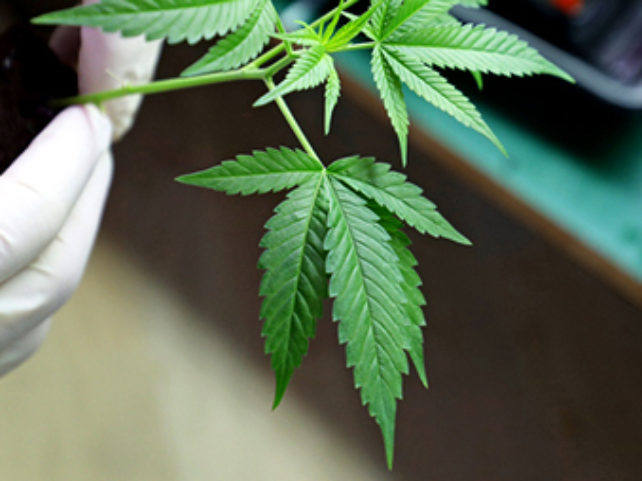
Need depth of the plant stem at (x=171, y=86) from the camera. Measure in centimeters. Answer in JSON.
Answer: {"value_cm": 33}
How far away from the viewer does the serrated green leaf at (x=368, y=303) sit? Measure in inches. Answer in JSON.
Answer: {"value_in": 11}
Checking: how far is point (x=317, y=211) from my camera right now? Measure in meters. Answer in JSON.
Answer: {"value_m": 0.30}
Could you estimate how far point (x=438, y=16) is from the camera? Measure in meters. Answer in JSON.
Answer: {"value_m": 0.30}
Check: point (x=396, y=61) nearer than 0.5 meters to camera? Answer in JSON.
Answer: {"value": true}
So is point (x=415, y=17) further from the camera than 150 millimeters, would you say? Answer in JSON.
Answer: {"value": true}
